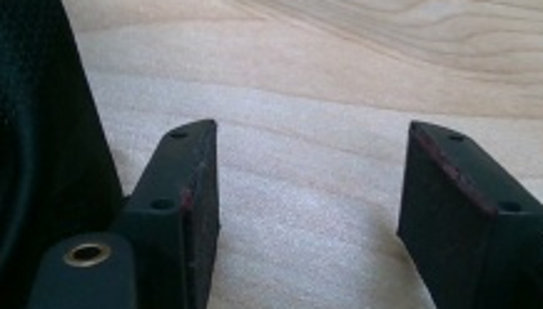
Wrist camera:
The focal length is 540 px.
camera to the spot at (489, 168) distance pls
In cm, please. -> 8.3 centimetres or so.
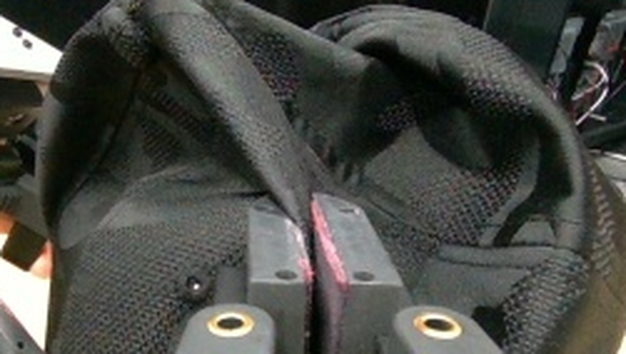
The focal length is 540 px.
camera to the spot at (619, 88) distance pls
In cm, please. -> 175.1 centimetres or so.
